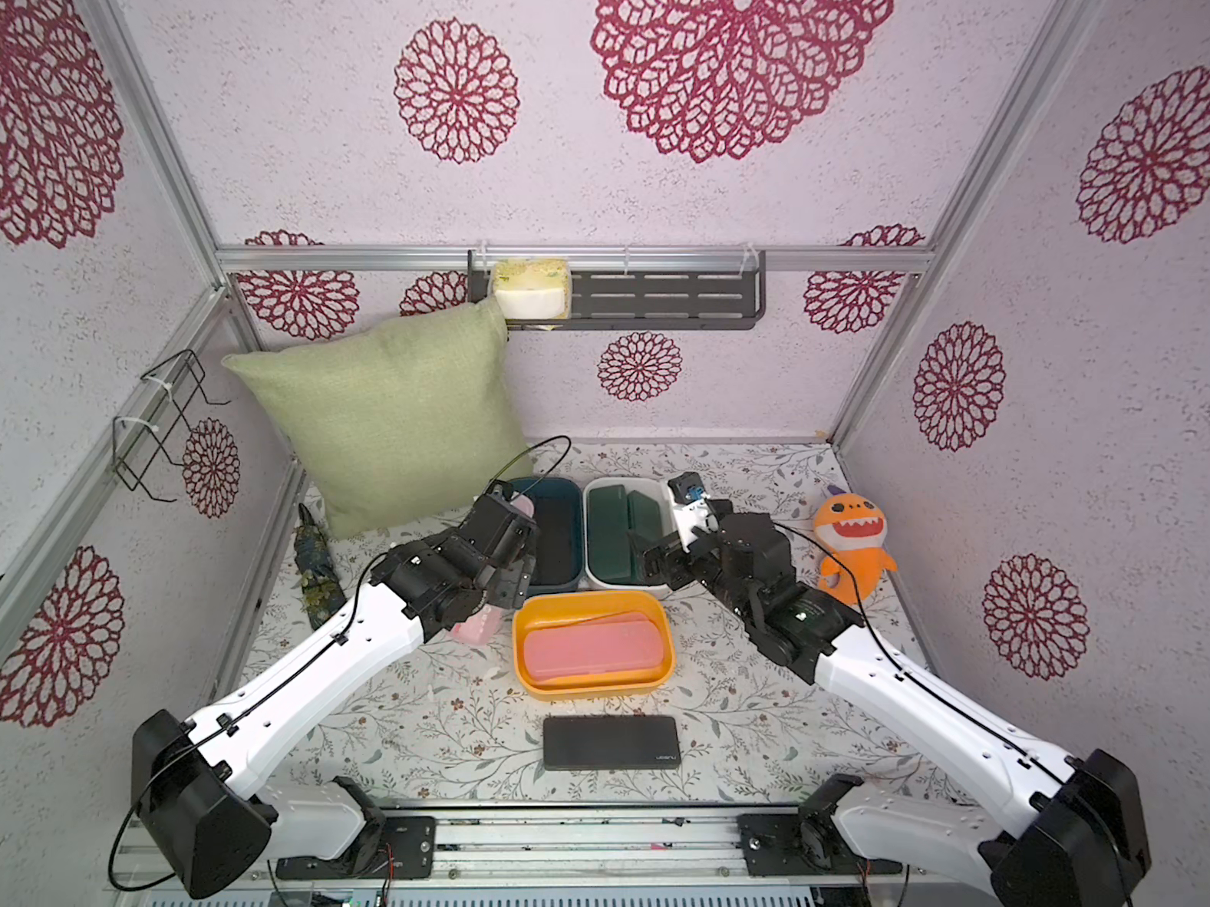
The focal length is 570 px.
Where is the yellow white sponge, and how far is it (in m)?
(525, 288), 0.917 m
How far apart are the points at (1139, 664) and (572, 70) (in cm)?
100.6
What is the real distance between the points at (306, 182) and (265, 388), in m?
0.322
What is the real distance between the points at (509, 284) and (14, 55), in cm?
60.8
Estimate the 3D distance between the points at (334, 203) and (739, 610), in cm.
84.2
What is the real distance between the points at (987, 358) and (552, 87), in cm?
75.7
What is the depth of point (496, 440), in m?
0.980
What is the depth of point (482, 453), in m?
0.992
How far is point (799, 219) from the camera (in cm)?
92.6
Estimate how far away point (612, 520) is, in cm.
103.5
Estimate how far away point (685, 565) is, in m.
0.695
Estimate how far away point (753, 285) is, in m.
0.952
